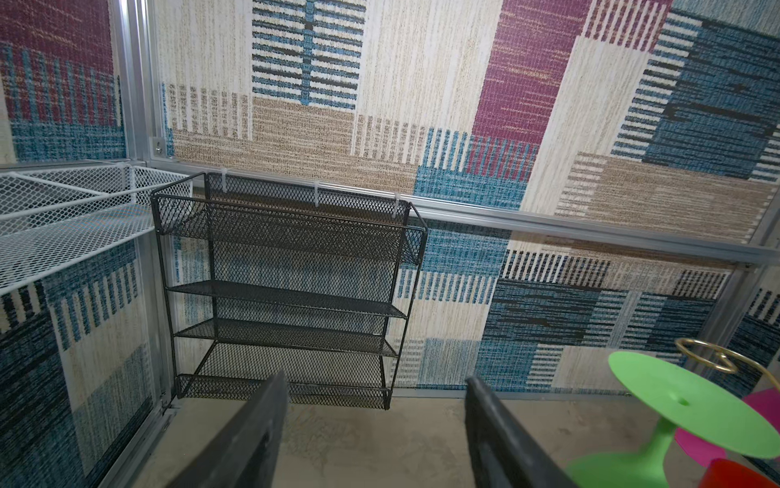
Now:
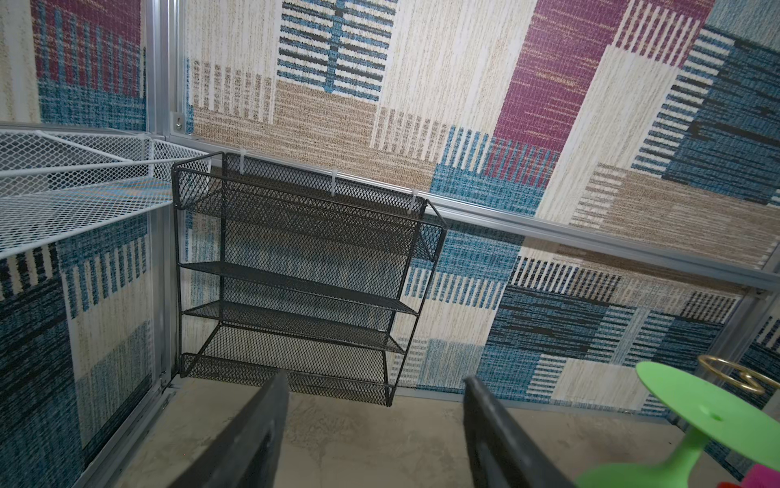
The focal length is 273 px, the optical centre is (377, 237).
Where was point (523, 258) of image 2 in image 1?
[512, 251]
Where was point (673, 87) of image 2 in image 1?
[645, 71]
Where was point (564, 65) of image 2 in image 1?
[536, 59]
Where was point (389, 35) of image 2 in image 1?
[360, 44]
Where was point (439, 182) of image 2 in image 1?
[422, 183]
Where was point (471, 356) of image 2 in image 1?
[468, 351]
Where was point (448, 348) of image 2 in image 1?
[445, 346]
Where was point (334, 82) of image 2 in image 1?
[310, 94]
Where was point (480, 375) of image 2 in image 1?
[479, 369]
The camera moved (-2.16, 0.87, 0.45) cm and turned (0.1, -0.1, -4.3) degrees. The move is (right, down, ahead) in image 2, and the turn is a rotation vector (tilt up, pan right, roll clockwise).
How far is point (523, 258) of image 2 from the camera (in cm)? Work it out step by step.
In image 1: (512, 251)
Lens distortion: small
Without the rotation = (512, 251) rotated by (-0.1, 0.1, 4.3) degrees = (511, 262)
Parallax in x = 511 - 523 = -12 px
Pixels from centre = 511 - 377 = 134 px
Depth = (focal length * move right - pixels from centre * move ahead) / parallax = (273 * (-2.16) - 134 * 0.45) / (-12) = (-589.68 - 60.3) / (-12) = -649.98 / (-12) = 54.2 cm
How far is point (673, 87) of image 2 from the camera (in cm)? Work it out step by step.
In image 1: (645, 71)
Lens distortion: small, but non-square pixels can throw off triangulation
Depth by eye ~ 45.8 cm
